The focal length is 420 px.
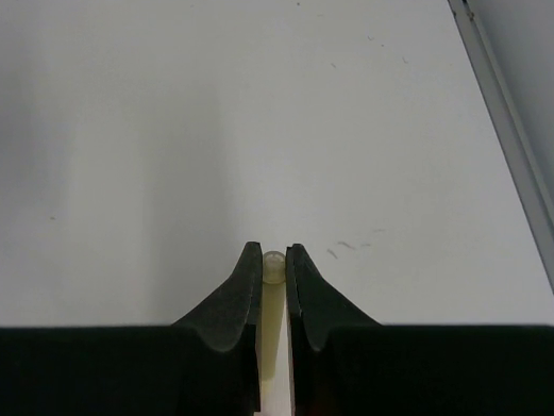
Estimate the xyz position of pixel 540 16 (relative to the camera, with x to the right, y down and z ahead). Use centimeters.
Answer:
(32.2, -23.4, 49.4)

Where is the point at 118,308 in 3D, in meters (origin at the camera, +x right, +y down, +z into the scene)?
(-0.135, 0.085, 0.360)

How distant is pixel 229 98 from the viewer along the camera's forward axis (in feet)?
1.49

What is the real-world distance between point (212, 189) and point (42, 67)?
0.735ft

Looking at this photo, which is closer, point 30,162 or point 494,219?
point 30,162

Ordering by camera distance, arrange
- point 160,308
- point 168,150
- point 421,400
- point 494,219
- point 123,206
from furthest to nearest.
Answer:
1. point 494,219
2. point 168,150
3. point 123,206
4. point 160,308
5. point 421,400

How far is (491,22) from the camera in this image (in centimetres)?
57.3

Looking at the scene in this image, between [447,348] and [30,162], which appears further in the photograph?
[30,162]

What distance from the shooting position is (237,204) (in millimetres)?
411

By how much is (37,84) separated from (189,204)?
0.20 metres

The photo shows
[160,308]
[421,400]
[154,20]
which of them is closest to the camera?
[421,400]

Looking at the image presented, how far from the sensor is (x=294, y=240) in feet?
1.33

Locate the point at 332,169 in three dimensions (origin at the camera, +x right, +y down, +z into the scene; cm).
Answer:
(5.8, -4.1, 44.2)

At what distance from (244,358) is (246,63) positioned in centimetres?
44.4

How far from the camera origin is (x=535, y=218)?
0.46 m

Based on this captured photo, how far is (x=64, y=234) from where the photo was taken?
375 millimetres

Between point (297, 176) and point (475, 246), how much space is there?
0.660 ft

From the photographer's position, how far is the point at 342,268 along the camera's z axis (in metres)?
0.40

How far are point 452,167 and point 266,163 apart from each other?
0.21 metres

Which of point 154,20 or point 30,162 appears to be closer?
point 30,162

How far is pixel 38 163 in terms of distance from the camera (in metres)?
0.40

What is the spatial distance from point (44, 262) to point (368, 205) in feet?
1.01

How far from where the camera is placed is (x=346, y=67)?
497 millimetres
